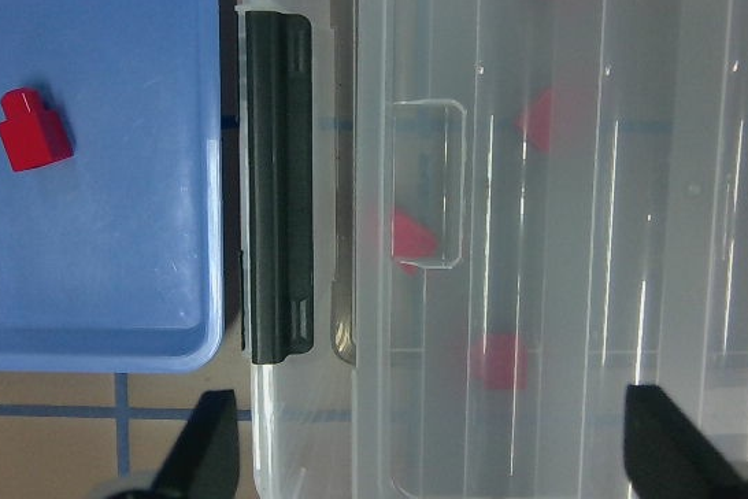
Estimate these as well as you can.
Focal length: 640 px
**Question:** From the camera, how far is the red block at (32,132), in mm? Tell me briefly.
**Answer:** Relative to the camera, the red block at (32,132) sits at a depth of 460 millimeters.

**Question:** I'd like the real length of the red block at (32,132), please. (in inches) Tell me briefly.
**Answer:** At its longest, the red block at (32,132) measures roughly 2 inches.

